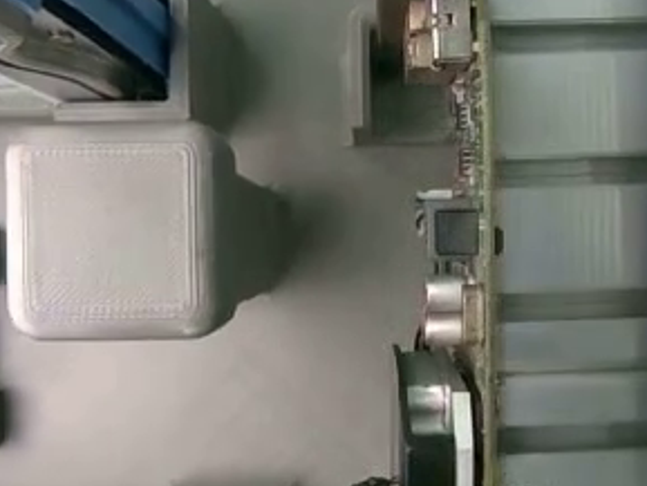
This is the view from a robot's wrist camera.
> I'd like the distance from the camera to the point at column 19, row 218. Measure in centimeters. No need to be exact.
12 centimeters
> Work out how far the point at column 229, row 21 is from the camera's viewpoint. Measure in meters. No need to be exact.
0.26 meters
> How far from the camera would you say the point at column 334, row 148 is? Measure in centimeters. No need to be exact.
26 centimeters
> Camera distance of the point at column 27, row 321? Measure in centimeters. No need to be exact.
12 centimeters
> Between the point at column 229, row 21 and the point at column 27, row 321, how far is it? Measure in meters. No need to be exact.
0.16 meters
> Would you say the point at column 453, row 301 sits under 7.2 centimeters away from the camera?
no
